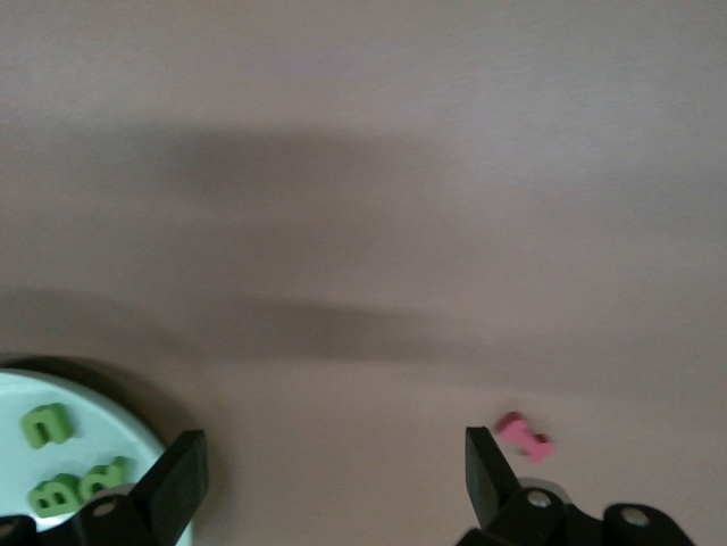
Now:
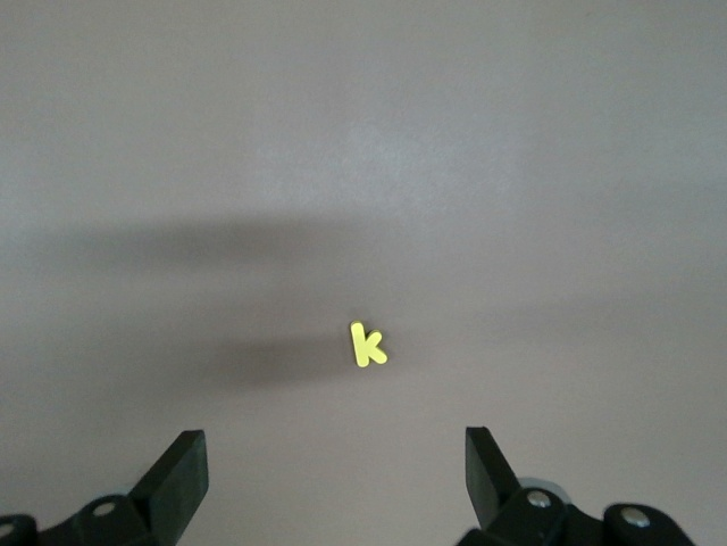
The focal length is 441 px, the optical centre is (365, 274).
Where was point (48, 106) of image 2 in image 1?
out of view
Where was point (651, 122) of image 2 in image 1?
out of view
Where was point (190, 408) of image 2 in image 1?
[617, 340]
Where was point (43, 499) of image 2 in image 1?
[408, 411]
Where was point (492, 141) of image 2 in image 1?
out of view
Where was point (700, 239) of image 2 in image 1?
out of view
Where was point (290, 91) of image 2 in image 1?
out of view
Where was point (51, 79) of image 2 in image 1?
out of view
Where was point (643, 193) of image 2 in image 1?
out of view
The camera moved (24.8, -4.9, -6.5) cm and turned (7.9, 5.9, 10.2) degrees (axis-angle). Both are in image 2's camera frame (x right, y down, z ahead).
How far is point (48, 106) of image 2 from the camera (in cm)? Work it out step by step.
In image 1: out of view, so can't triangulate
Depth by eye ≈ 27.5 cm
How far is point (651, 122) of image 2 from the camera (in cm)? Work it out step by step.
In image 1: out of view, so can't triangulate
Depth by eye ≈ 31.7 cm
